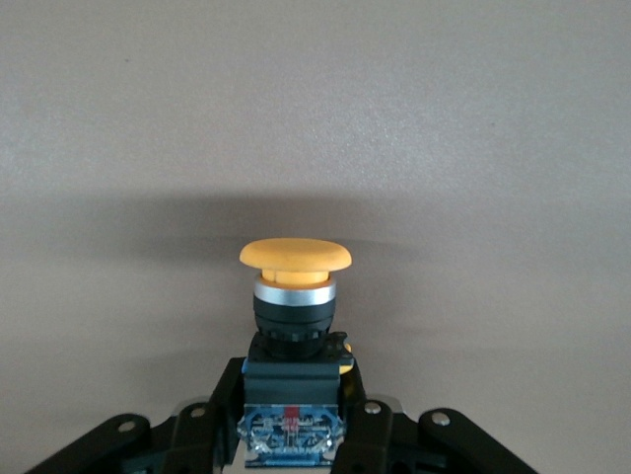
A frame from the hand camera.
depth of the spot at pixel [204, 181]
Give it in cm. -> Roughly 16.4 cm.
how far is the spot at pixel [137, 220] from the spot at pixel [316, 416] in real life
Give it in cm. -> Looks like 11.0 cm.
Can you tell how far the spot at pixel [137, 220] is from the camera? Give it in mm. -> It's 166 mm away.
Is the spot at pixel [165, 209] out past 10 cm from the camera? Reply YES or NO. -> YES.
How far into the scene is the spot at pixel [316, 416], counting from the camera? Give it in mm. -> It's roughly 132 mm from the lens.
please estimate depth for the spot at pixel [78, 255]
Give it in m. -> 0.169 m from the camera.
